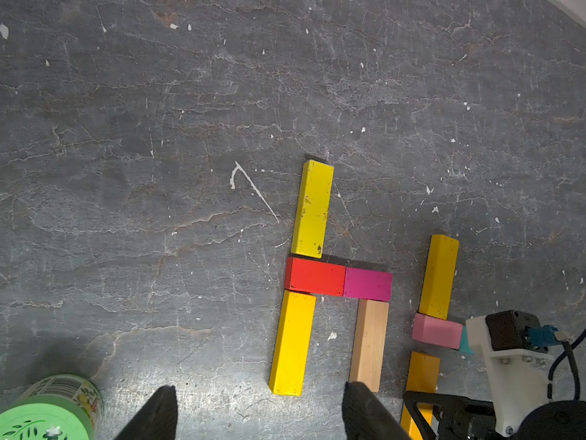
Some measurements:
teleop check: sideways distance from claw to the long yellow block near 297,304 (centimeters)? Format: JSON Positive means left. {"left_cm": -3.5}
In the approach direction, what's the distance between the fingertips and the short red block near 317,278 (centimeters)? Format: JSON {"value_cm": 17.3}
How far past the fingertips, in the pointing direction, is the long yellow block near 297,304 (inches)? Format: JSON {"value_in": 6.2}
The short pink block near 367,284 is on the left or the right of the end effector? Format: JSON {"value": "right"}
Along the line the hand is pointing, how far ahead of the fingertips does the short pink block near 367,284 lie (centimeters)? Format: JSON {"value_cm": 18.5}
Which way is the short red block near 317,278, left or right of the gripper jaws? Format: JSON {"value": "right"}
